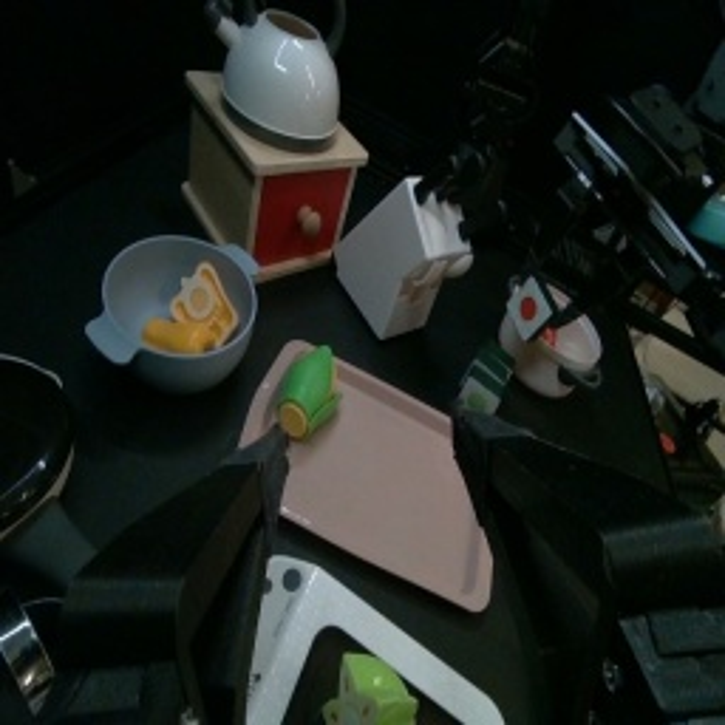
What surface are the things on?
They are on a black tabletop.
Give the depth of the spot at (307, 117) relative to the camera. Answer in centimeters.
46.4cm
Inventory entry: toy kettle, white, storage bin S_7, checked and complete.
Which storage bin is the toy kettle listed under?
The toy kettle is listed under storage bin S_7.
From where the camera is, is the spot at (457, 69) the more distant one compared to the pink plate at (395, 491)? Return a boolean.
True
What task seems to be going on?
A robot seems to be handling a tray among toy kitchen items.
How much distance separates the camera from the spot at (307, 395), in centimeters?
39.5cm
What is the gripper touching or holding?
Seemingly the pink tray
